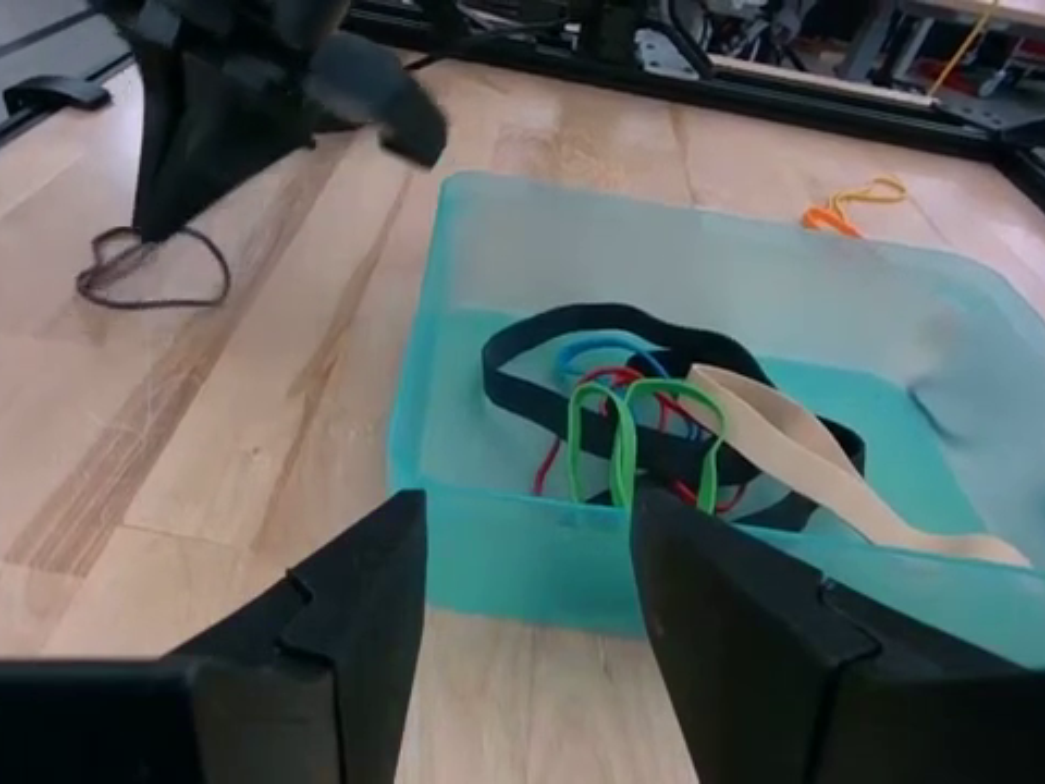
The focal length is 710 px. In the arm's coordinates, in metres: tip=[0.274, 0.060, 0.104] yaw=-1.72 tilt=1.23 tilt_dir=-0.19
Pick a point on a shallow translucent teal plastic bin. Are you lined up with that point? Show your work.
Shallow translucent teal plastic bin: at (874, 319)
Spot straight below the gripper: below the image
Gap right in the image ≈ 0.200 m
Gap up in the image ≈ 0.213 m
Image right, in the arm's axes = (cos(yaw), sin(yaw)) = (cos(-1.72), sin(-1.72)) = (-0.149, -0.989)
Image up, in the arm's axes = (-sin(yaw), cos(yaw)) = (0.989, -0.149)
Move = gap right × image right + gap up × image up = 0.200 × (-0.149, -0.989) + 0.213 × (0.989, -0.149) = (0.181, -0.230) m
New position = tip + move = (0.274, 0.060) + (0.181, -0.230) = (0.455, -0.170) m
Length of the move = √(0.181² + (-0.230)²) = 0.293 m
Lined up (within 0.02 m)? 0.293 ≥ 0.02, so no
